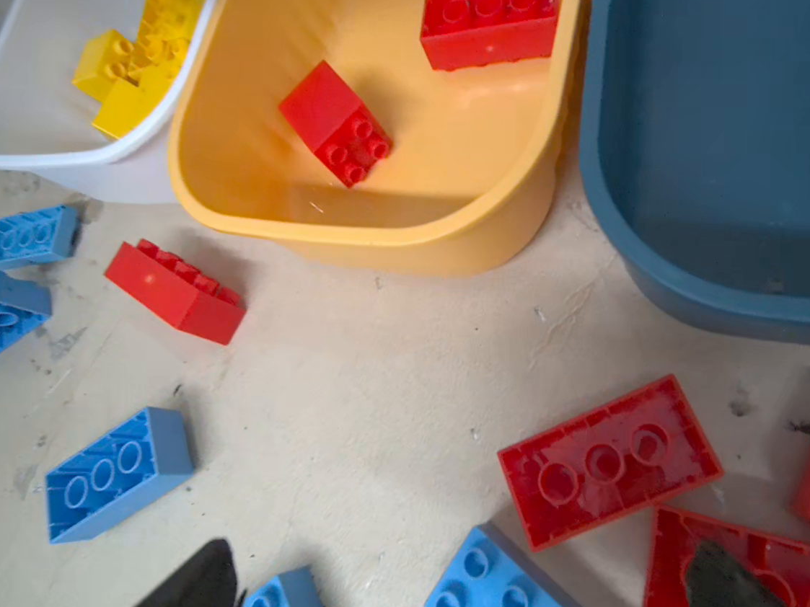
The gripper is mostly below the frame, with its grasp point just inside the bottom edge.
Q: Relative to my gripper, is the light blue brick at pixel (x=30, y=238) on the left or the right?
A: left
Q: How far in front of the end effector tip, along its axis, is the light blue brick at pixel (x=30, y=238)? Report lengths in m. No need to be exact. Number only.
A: 0.23
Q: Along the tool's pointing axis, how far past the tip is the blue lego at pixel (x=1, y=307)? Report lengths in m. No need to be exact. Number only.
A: 0.19
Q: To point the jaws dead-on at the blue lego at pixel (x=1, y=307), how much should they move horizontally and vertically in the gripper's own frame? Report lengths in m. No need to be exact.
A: left: 0.27, down: 0.04
